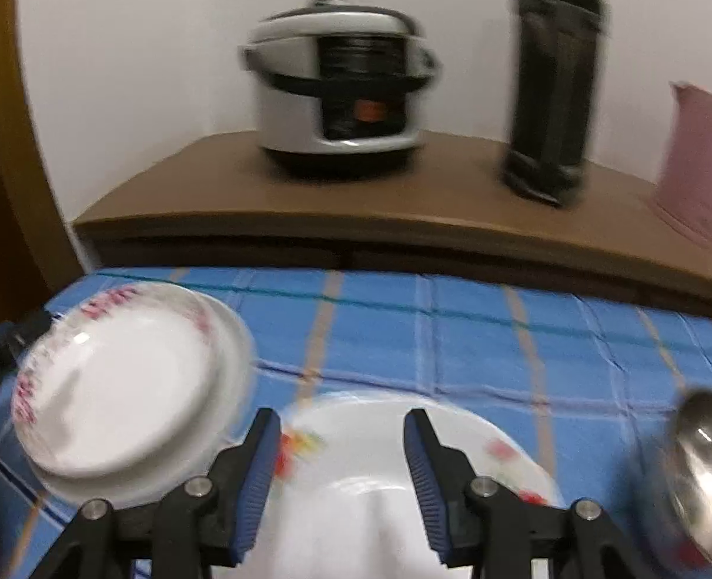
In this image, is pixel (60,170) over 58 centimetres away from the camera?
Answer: no
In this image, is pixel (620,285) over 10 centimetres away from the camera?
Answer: yes
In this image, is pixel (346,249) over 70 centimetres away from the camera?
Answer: no
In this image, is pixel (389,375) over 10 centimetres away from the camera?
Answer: yes
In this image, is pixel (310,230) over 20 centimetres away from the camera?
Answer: yes
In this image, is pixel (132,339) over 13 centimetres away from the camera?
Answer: yes
